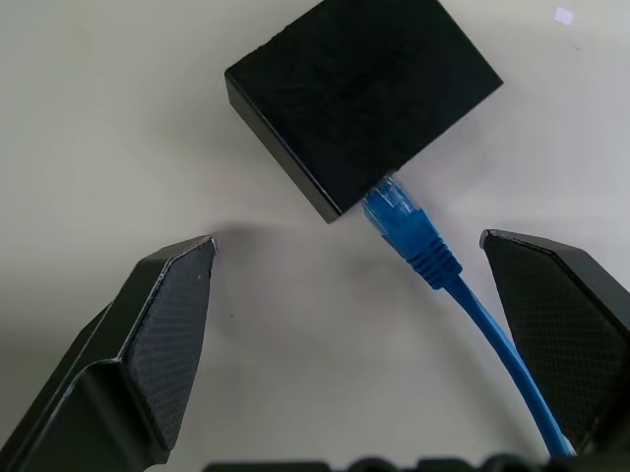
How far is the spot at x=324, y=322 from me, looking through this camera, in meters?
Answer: 0.107 meters or so.
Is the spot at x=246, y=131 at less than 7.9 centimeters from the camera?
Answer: no
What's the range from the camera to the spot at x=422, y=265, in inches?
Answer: Its depth is about 3.9 inches.
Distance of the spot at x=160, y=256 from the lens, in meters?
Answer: Close to 0.080 meters.
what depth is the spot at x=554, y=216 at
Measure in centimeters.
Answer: About 11.7 centimeters from the camera.
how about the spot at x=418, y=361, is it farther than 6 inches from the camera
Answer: no
